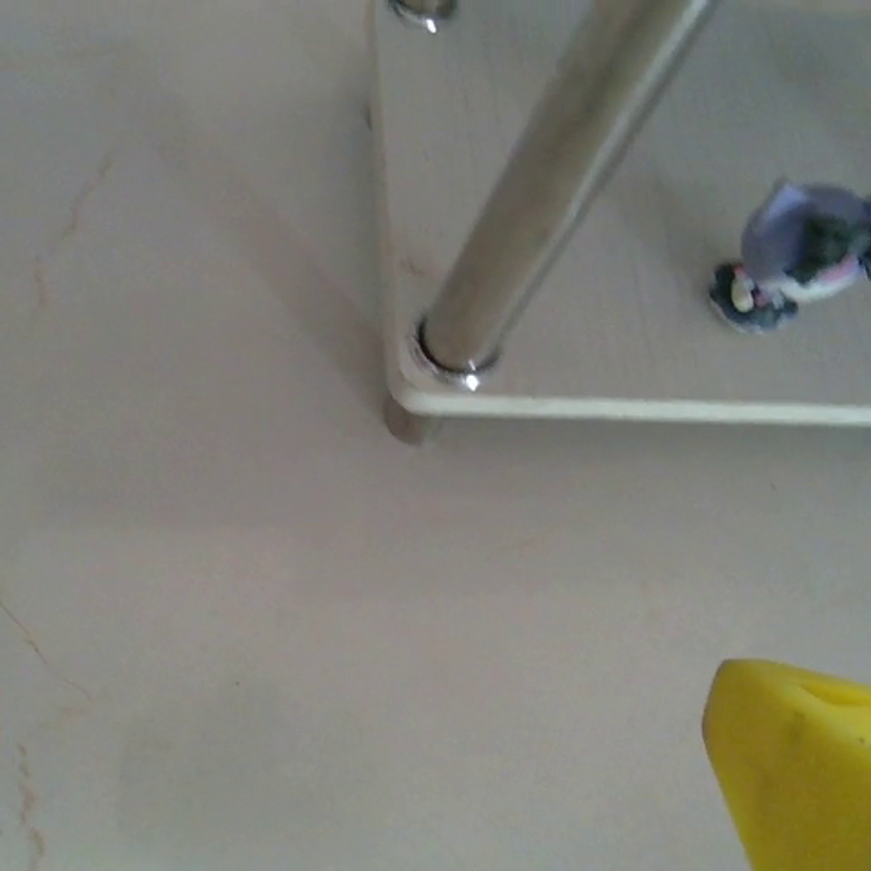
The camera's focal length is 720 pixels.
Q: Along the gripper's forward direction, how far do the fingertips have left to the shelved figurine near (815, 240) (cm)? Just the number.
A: 14.0
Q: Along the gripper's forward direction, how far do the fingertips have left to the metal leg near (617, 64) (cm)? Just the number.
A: 6.7
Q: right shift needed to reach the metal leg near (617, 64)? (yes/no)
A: Yes
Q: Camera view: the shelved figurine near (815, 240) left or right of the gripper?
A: right
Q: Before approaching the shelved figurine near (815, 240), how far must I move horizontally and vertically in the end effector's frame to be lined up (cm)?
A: 13.6 right and 3.4 up
